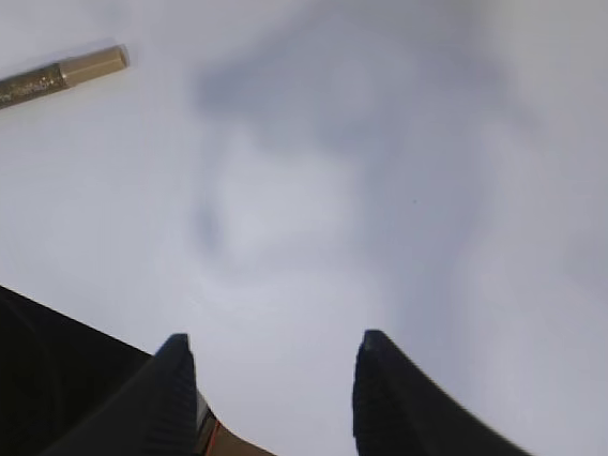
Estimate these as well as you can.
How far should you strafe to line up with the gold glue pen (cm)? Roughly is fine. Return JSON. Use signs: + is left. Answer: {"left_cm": 12}
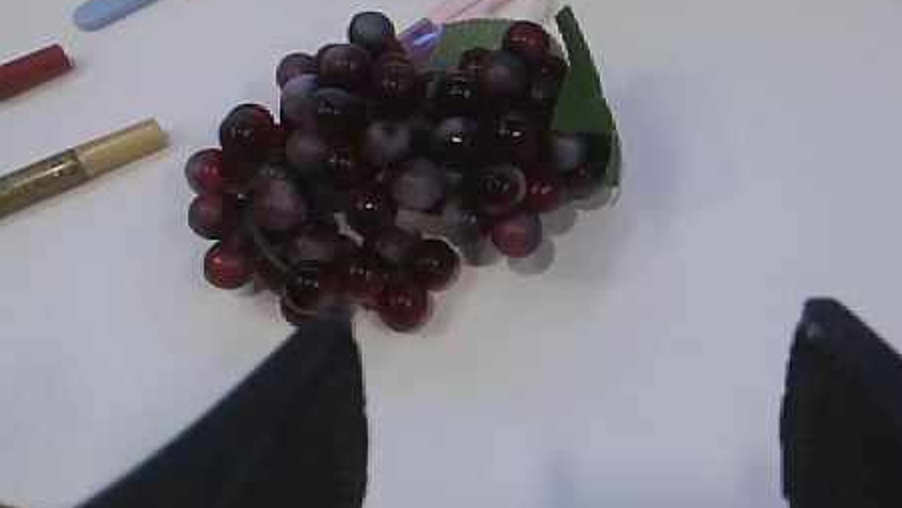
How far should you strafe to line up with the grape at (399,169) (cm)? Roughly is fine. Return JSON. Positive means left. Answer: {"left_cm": 6}
